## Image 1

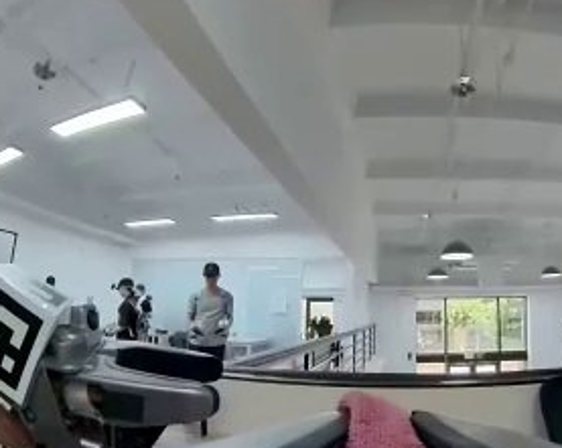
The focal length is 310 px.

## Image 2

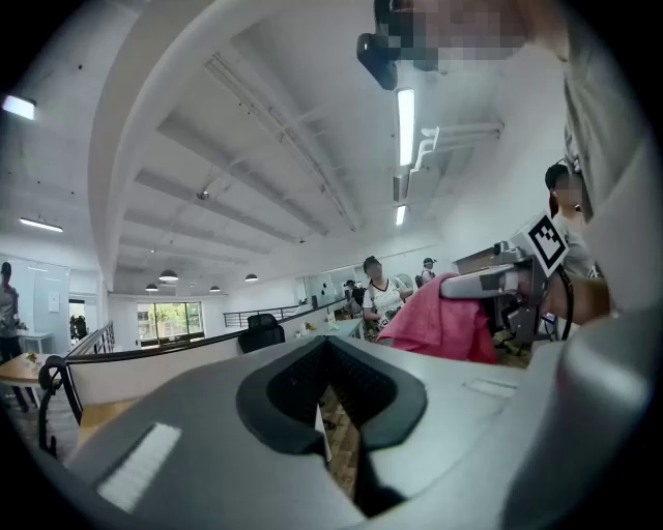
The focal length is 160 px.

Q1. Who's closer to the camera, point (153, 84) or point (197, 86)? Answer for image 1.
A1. point (197, 86)

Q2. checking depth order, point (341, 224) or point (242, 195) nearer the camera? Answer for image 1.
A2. point (341, 224)

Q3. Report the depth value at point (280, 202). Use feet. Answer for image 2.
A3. Close to 11.7 feet.

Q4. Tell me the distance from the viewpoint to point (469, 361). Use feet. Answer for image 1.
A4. Looks like 15.7 feet.

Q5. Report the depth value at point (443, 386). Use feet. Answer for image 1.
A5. Looks like 2.8 feet.

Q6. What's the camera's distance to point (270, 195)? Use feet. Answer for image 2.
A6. Estimated at 10.7 feet.

